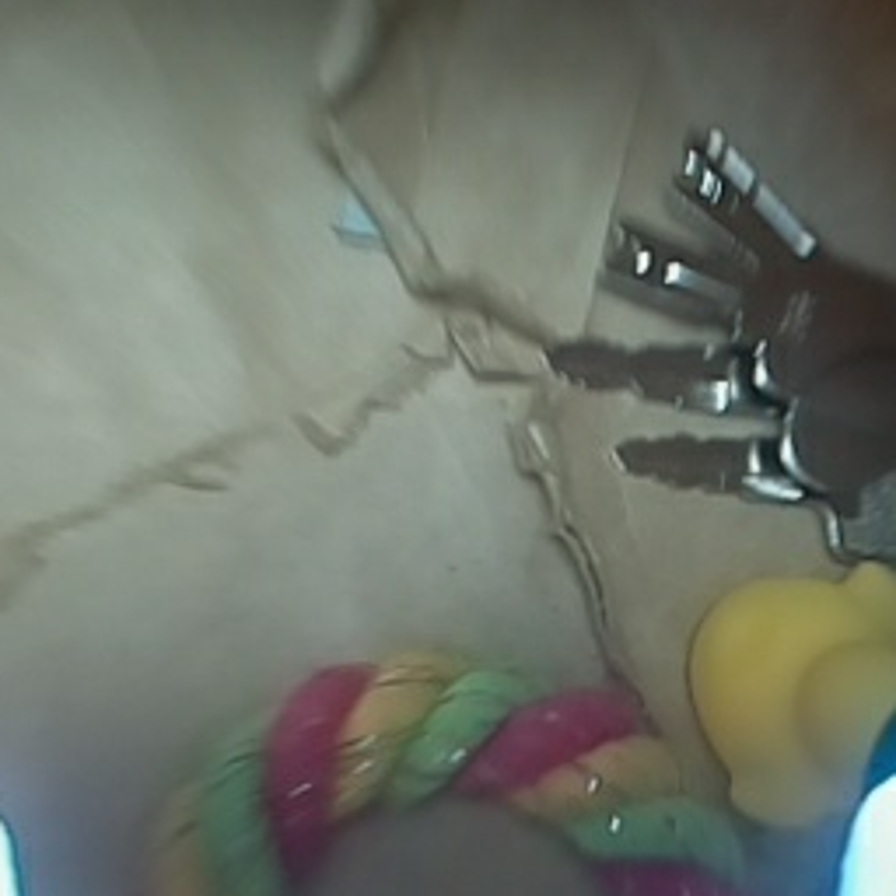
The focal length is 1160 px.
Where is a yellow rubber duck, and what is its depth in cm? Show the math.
Location: (806, 666)
Edge pixels: (786, 578), (841, 810)
Size in the image = sqrt((841 - 786)^2 + (810 - 578)^2) = 238 px
Actual size ≈ 3.0 cm
Distance = focal length * actual size / size in the image = 1160 * 3.0 / 238 = 14.6 cm
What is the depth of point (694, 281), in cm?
17.0
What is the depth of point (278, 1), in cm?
16.7
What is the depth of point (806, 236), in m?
0.170
